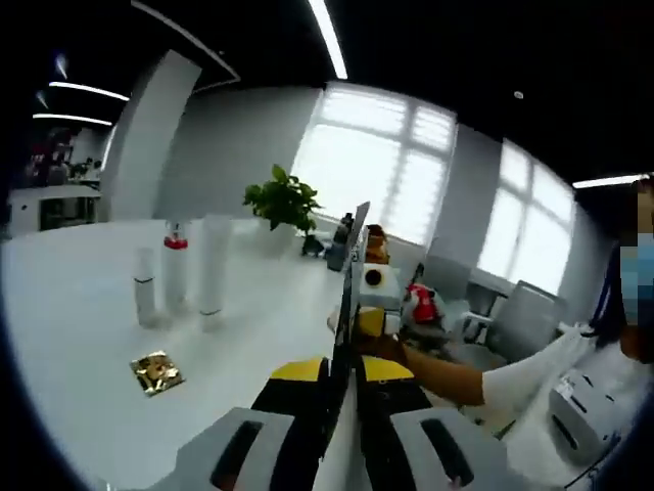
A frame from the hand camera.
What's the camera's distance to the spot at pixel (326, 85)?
2.13 m
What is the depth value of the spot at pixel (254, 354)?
0.35 m
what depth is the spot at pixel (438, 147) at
2.12 m
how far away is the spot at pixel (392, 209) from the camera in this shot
2.31 m
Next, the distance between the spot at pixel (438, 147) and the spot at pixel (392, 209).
0.97 m
